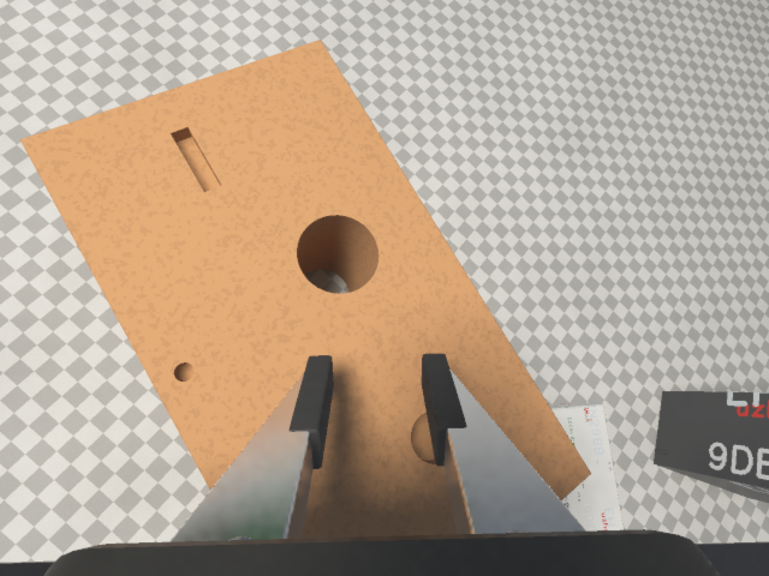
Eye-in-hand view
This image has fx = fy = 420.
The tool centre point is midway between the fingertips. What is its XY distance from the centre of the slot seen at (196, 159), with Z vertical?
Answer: Around 0.094 metres
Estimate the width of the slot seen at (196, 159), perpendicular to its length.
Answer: Around 0.006 metres
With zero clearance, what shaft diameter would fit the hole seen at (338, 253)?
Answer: Around 0.029 metres
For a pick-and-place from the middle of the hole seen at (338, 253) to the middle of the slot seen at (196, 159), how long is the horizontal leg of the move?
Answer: Around 0.059 metres
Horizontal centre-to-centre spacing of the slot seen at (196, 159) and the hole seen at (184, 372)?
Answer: Around 0.072 metres
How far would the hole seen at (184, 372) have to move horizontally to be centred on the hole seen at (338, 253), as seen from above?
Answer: Around 0.063 metres
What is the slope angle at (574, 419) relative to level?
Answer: Around 0 deg
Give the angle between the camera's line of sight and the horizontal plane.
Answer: Around 72 deg
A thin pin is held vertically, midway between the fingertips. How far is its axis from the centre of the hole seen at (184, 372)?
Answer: Around 0.056 metres
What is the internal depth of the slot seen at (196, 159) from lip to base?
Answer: Around 0.006 metres
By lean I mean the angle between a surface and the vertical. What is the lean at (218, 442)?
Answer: Around 90 deg
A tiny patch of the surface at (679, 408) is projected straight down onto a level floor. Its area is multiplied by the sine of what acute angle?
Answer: Around 0 deg
